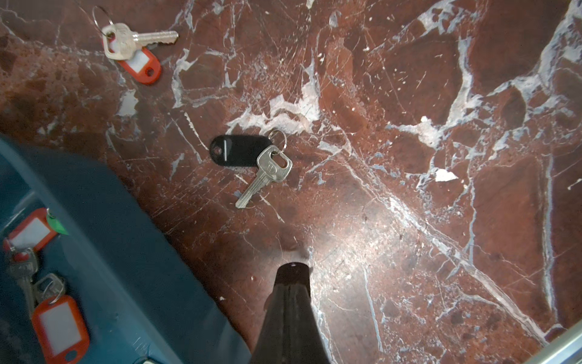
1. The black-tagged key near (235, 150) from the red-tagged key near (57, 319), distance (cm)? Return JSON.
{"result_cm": 17.6}
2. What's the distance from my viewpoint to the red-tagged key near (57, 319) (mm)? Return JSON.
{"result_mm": 151}
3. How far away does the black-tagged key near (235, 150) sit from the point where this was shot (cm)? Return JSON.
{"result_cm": 15.4}
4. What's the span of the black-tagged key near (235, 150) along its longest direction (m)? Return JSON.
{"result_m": 0.042}
